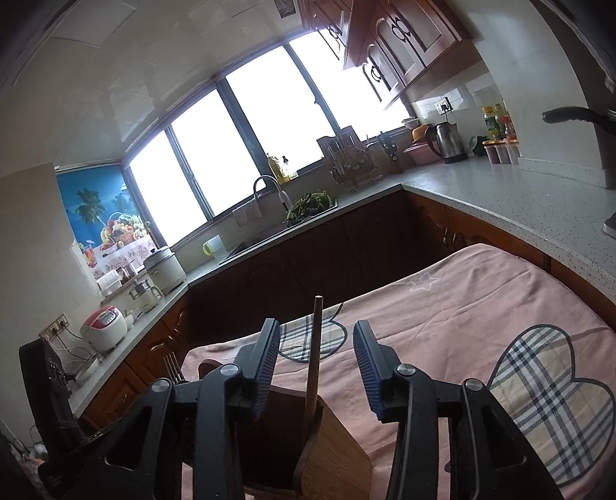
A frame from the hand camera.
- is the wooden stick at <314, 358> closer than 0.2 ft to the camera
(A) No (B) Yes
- A
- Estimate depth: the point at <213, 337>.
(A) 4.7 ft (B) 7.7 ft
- A
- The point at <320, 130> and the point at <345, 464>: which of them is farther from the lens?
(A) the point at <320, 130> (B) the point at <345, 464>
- A
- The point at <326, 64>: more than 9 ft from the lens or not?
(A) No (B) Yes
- A
